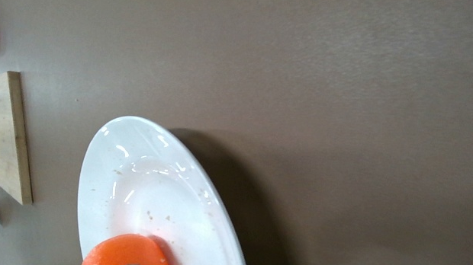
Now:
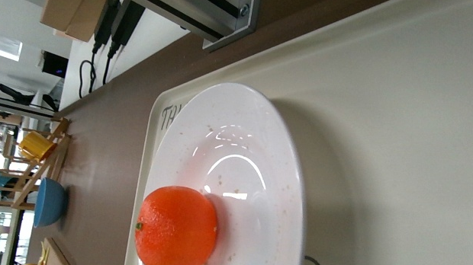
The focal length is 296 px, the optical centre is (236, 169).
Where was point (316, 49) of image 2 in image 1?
out of view
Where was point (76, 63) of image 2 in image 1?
out of view
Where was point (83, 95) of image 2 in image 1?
out of view
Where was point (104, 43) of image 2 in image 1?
out of view
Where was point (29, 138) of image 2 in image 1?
out of view
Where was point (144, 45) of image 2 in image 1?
out of view
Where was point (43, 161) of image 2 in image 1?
out of view
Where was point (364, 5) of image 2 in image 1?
out of view
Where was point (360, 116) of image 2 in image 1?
out of view
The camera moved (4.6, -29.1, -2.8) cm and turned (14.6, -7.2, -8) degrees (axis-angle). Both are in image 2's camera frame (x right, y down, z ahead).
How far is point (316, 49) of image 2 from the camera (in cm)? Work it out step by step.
Match in image 1: out of view, so can't triangulate
Estimated depth ≈ 20.9 cm
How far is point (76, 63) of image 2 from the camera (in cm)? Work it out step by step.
Match in image 1: out of view, so can't triangulate
Estimated depth ≈ 102.2 cm
